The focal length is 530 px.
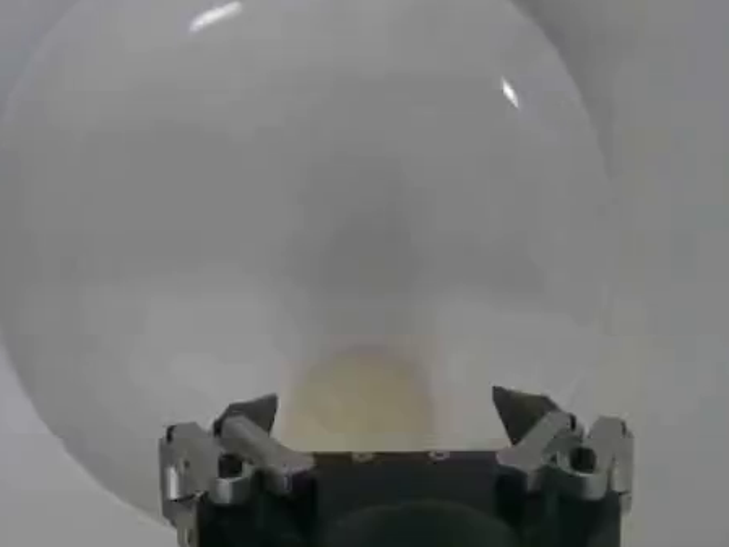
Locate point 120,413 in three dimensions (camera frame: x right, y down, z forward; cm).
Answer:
(-12.5, 7.2, 27.0)

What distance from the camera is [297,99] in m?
0.269

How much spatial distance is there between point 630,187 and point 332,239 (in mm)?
181

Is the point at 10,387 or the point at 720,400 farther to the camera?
the point at 720,400

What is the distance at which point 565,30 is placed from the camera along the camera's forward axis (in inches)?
11.67

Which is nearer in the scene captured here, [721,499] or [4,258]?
[4,258]

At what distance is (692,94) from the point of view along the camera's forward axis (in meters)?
0.313

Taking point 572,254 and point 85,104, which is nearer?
point 85,104

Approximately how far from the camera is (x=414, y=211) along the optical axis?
29.0 cm

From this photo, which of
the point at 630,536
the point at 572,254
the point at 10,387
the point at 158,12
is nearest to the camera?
the point at 158,12

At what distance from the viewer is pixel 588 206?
0.303 m

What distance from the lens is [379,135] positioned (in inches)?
11.06

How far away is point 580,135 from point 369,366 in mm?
172

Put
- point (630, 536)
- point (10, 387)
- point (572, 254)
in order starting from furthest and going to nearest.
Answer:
1. point (630, 536)
2. point (572, 254)
3. point (10, 387)

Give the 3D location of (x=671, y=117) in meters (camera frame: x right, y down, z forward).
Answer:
(0.182, -0.092, 0.313)

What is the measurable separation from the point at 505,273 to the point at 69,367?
0.237 m

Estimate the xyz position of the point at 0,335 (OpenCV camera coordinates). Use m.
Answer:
(-0.174, 0.029, 0.250)

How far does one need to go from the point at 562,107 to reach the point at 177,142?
203mm

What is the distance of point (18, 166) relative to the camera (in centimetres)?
23.8

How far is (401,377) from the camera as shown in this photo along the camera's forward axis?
297 mm

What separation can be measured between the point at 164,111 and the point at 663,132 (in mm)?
280

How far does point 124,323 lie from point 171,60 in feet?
0.431

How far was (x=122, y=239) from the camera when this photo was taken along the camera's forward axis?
0.261 meters
